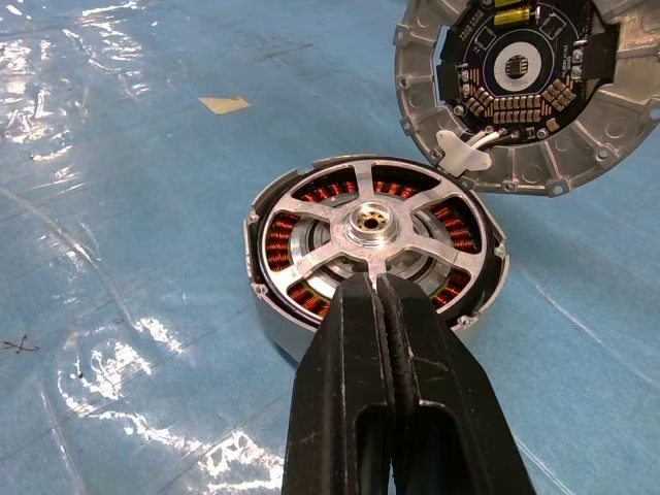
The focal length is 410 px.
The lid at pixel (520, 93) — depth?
14.0 cm

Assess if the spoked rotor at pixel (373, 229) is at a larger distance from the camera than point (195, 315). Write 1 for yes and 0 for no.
0

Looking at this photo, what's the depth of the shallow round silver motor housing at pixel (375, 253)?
13.2 cm

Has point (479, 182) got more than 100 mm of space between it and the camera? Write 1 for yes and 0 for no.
1

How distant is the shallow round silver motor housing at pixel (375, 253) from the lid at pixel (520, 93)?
7.6 cm

